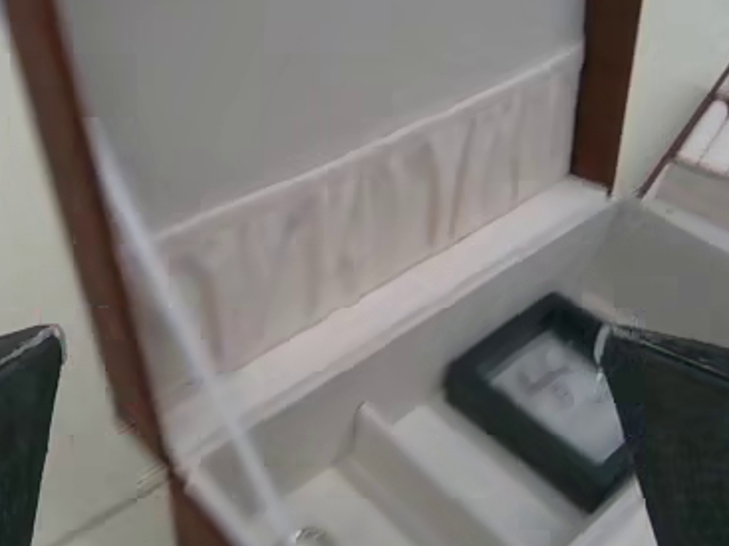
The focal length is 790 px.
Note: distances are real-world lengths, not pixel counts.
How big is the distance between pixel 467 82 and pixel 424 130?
0.089ft

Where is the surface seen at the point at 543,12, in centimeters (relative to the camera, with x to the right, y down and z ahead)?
(6.7, -9.9, 30.8)

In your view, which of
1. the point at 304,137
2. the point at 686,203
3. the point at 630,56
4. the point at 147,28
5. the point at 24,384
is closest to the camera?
the point at 24,384

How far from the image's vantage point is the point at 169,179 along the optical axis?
21.2cm

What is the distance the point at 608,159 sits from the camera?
1.135 feet

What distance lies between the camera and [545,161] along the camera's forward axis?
345mm

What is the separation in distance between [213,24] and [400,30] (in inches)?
2.97

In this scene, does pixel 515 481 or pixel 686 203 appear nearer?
pixel 515 481

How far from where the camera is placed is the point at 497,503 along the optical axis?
0.28 meters

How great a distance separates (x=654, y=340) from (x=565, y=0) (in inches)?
9.78

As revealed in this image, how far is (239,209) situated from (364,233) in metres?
0.06

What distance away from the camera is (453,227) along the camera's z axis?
1.035 feet

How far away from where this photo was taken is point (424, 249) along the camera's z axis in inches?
12.08

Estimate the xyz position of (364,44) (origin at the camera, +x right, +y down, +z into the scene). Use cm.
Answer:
(0.0, -7.1, 24.6)

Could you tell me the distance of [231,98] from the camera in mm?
216

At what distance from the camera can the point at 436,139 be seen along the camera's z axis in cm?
28.9

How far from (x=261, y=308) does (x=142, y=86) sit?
0.293ft

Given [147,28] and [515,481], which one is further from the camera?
[515,481]

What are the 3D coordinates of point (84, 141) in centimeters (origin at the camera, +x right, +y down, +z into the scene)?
(-6.0, -2.8, 16.2)

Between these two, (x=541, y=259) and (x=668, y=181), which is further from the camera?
(x=668, y=181)

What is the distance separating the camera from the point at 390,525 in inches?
10.77

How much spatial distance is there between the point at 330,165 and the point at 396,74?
0.04 metres

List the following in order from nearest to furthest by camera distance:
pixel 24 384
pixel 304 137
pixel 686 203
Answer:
pixel 24 384 → pixel 304 137 → pixel 686 203
